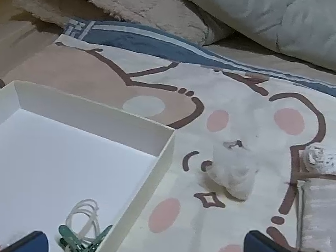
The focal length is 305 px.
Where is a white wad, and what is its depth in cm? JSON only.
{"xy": [231, 169], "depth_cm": 31.6}
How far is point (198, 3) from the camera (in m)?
0.572
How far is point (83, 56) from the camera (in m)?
0.546
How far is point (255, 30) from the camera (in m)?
0.558
